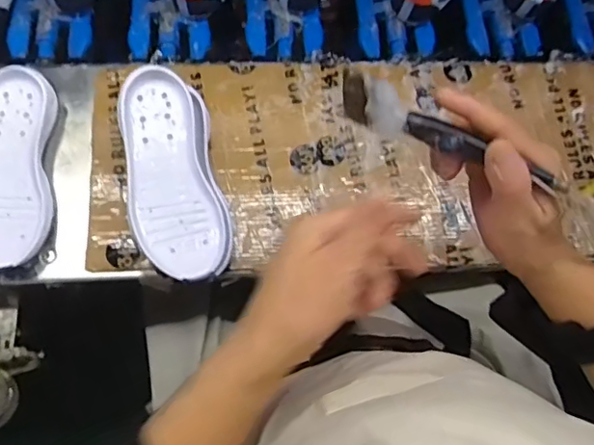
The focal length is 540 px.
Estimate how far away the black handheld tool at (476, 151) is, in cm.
34.9
